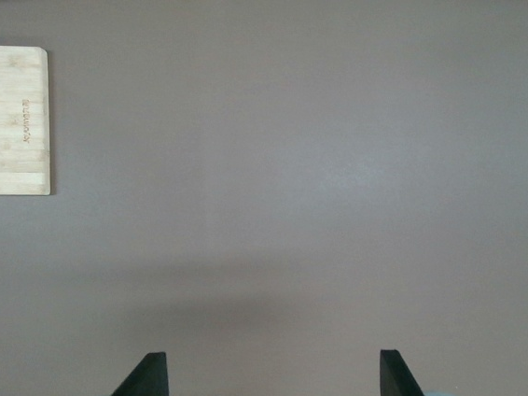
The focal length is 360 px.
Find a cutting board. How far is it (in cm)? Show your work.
Location: (22, 92)
Edges: (23, 47), (23, 194)
Size in the image = 194 - 47 = 147 px
Physical size ~ 23.7 cm
Depth = focal length * physical size / size in the image = 360 * 23.7 / 147 = 58.0 cm
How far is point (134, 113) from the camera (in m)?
0.596
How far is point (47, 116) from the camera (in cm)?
58.9
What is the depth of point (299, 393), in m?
0.619
